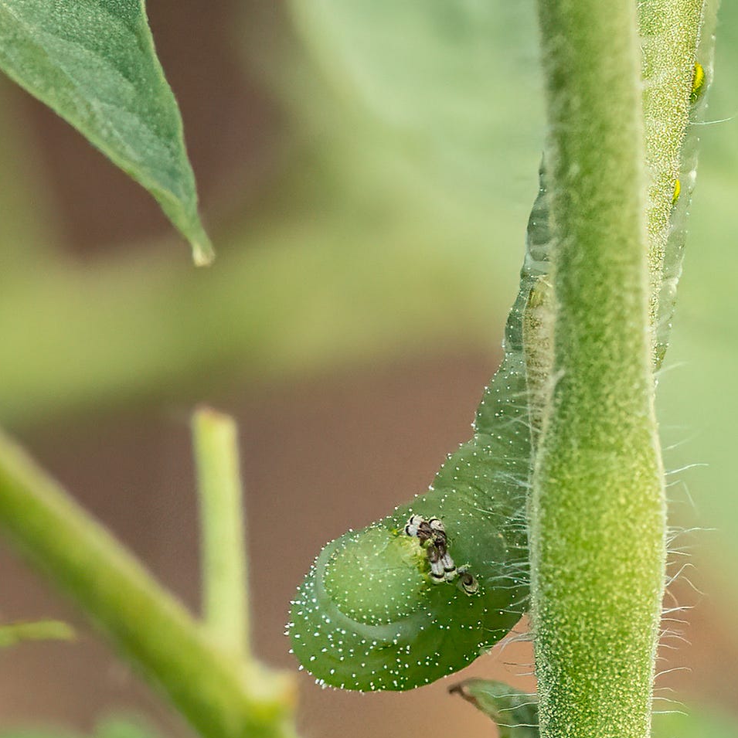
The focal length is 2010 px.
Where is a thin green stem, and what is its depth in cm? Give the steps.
Pixel: (222, 529)
Edge pixels: (211, 409), (233, 651)
Size in pixels = √((233 - 211)² + (651 - 409)²) = 243 px
Real size ≈ 1.6 cm
Distance from the camera = focal length · real size / size in pixels = 2010 · 1.6 / 243 = 13.2 cm
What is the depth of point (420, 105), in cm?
17.6
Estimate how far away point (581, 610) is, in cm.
9.5
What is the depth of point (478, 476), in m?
0.12
